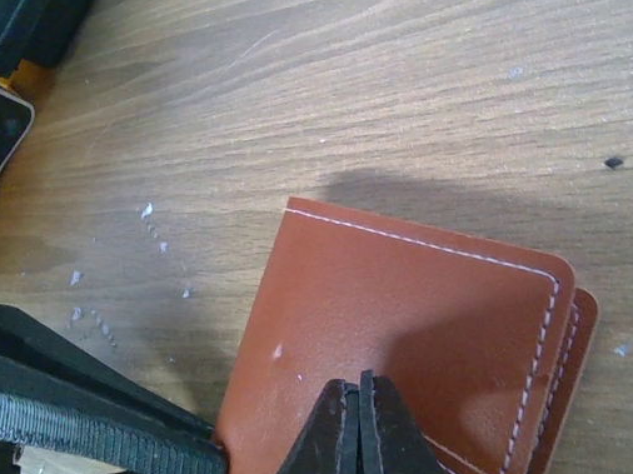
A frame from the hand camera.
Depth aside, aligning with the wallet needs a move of 2.3 centimeters right and 1.4 centimeters up.
